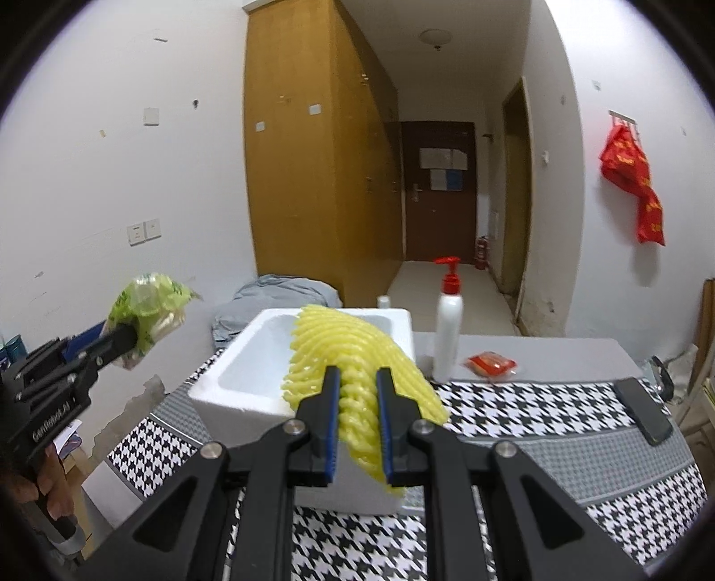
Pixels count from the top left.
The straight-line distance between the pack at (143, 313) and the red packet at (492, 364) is 0.468 m.
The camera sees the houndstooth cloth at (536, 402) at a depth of 0.343 m.
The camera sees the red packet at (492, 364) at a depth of 0.415 m.
